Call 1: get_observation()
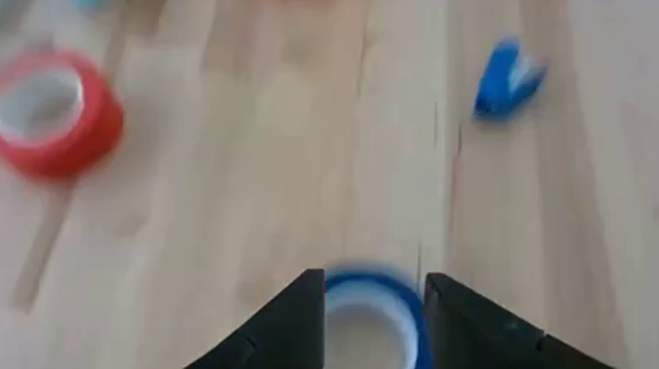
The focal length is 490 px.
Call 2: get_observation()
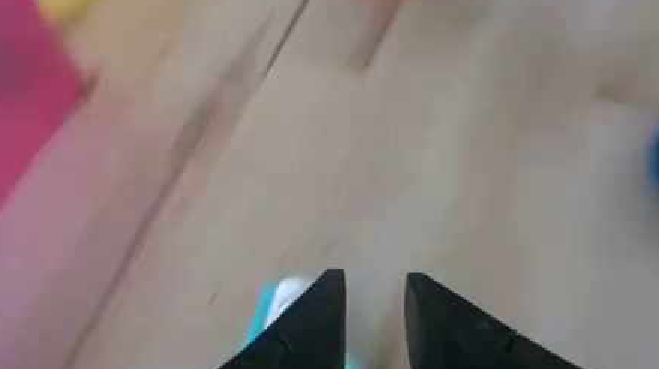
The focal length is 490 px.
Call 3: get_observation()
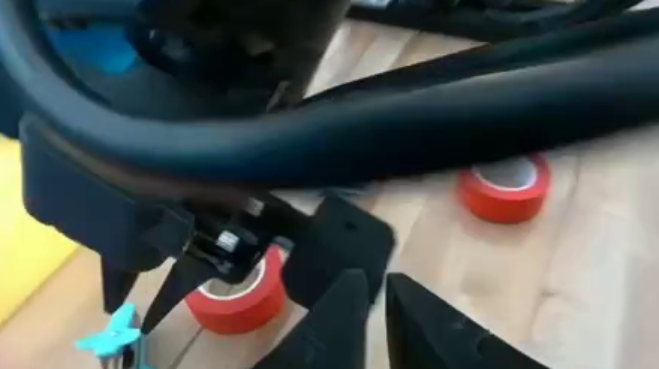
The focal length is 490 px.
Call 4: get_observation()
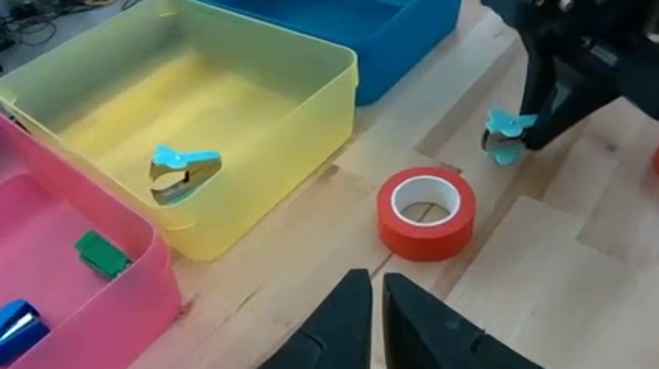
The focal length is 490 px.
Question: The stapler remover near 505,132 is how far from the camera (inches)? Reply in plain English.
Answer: I'd estimate 13.1 inches.

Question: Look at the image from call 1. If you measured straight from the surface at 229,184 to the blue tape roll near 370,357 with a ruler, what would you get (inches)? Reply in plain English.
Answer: 4.1 inches or so.

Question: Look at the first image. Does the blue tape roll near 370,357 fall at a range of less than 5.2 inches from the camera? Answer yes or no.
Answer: No

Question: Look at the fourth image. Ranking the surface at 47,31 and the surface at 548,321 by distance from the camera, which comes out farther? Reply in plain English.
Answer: The surface at 47,31 lies farther out.

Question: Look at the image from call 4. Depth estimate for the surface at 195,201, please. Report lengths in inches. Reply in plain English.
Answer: Approximately 11.5 inches.

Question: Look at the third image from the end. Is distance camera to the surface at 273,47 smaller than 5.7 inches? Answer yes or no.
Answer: No

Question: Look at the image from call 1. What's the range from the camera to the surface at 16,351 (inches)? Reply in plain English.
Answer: Somewhere near 7.9 inches.

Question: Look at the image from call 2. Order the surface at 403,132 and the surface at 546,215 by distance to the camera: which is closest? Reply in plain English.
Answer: The closer one is the surface at 546,215.

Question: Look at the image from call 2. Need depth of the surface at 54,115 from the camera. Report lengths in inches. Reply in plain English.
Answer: Its depth is about 8.7 inches.

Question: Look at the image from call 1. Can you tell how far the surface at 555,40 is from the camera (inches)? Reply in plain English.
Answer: About 10.6 inches.

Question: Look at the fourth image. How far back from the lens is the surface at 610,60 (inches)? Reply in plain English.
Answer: The camera is 10.3 inches from the surface at 610,60.

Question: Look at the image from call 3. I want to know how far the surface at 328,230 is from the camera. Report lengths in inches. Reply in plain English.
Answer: 7.8 inches or so.

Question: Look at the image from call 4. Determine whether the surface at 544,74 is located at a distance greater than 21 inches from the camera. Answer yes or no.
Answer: No

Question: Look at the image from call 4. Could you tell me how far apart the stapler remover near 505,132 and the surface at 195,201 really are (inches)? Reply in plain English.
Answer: Best guess: 8.2 inches.

